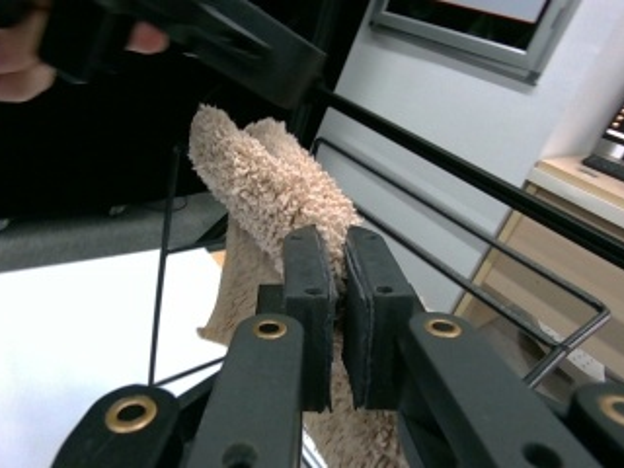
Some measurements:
Q: Check whether the distance from the camera to the surface at (357, 129) exceeds 3 metres. True or false?
A: False.
Q: Please report the distance between the lens and the surface at (139, 229).
A: ~1.70 metres.
Q: Estimate how far the surface at (365, 137) lies from the surface at (406, 22) in the physical scene.
A: ~0.42 metres.
Q: Farther one, the surface at (566, 264) or the surface at (365, 137)?
A: The surface at (365, 137).
Q: Guess how far the surface at (406, 22) is from the lens.
A: ~1.41 metres.
Q: Depth to the surface at (455, 309), please.
A: ~1.47 metres.
